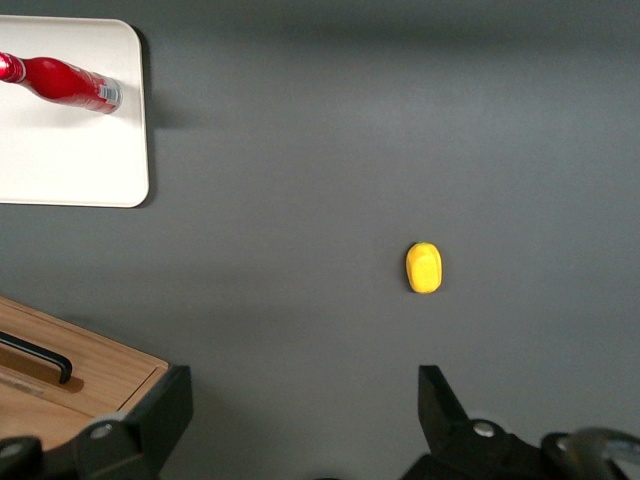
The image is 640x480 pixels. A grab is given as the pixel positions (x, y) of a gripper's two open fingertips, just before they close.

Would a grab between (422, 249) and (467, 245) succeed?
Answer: No

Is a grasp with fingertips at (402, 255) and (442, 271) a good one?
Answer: Yes

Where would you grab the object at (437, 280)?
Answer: [[399, 266], [444, 264]]

